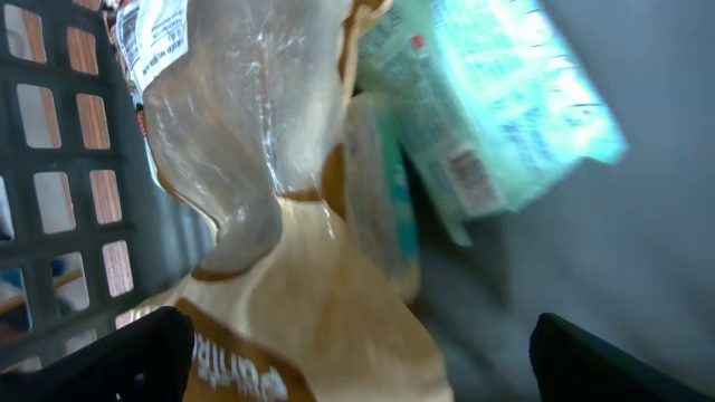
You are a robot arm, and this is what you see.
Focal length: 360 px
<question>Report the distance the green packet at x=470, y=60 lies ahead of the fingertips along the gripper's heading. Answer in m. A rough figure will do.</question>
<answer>approximately 0.08 m</answer>
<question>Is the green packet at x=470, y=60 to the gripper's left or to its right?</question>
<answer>right</answer>
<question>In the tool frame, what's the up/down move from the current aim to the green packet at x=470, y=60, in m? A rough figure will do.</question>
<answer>up: 0.06 m</answer>
